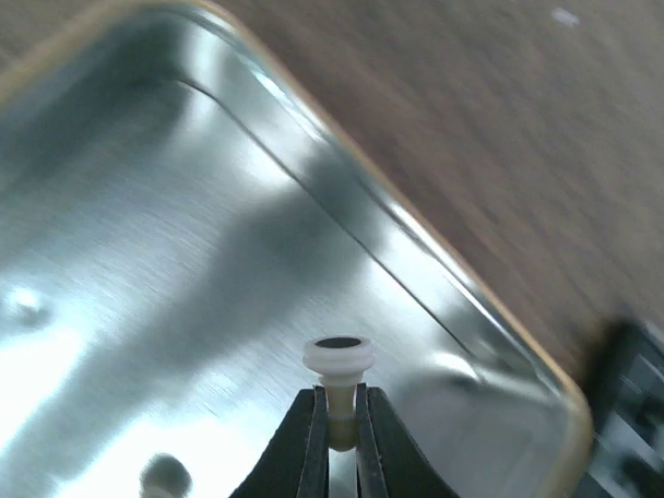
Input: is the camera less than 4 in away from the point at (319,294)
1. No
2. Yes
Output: 1
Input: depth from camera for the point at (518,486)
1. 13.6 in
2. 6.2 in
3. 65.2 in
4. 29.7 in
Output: 2
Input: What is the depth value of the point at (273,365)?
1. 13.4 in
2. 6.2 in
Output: 2
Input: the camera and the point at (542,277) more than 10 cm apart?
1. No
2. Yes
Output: 2
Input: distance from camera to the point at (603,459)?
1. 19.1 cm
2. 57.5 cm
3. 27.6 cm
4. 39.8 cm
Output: 1
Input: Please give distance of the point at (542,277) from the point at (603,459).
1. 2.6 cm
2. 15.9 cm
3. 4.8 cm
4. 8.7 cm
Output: 4
